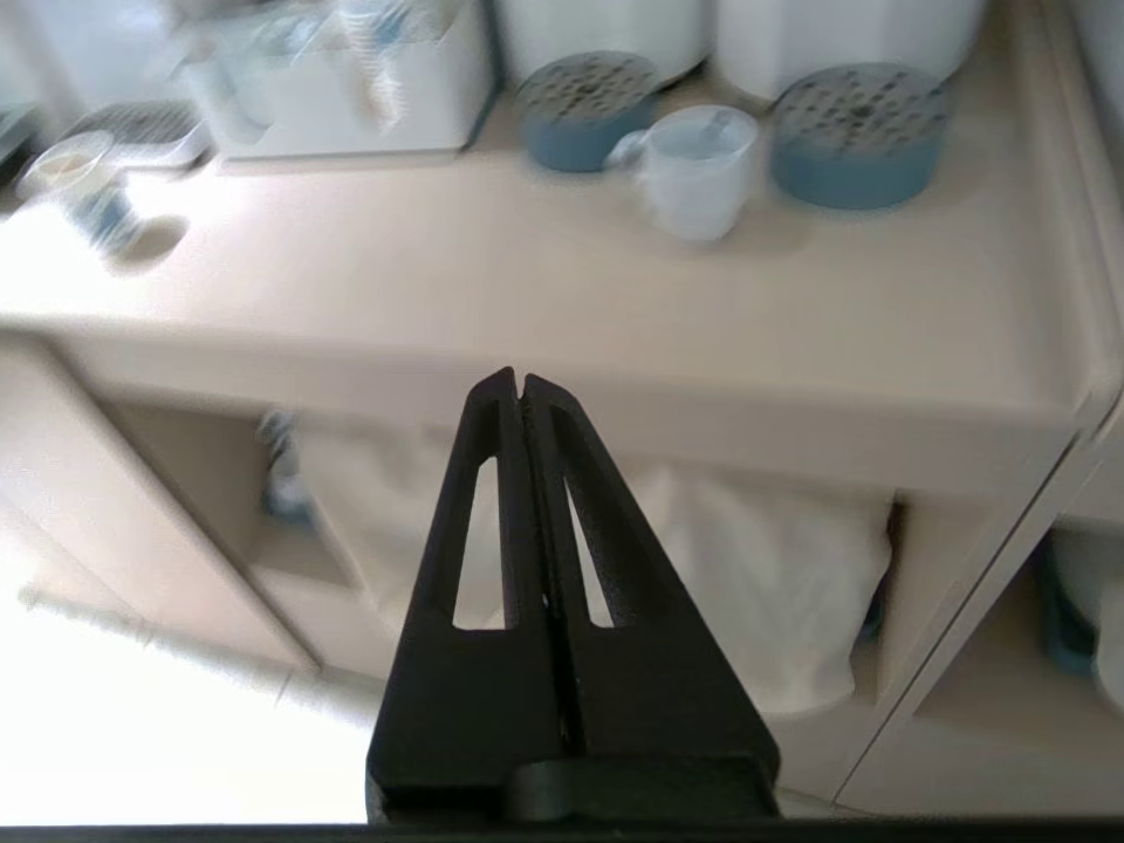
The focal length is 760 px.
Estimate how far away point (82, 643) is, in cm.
155.4
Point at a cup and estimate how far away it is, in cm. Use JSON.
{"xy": [696, 165], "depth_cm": 52.2}
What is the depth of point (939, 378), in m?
0.454
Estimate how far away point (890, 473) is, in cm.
50.5
